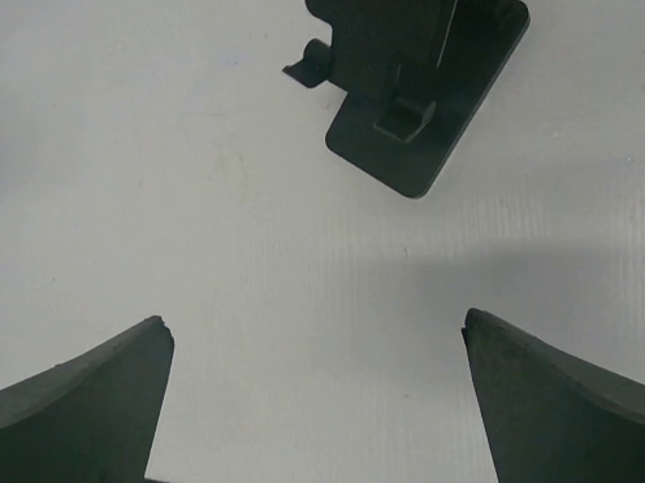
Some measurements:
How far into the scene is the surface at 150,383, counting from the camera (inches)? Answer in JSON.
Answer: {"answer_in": 5.1}
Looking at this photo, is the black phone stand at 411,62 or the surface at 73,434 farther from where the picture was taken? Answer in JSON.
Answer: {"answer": "black phone stand at 411,62"}
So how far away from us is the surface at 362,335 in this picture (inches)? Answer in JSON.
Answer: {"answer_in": 12.0}
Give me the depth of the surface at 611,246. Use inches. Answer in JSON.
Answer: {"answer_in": 9.7}
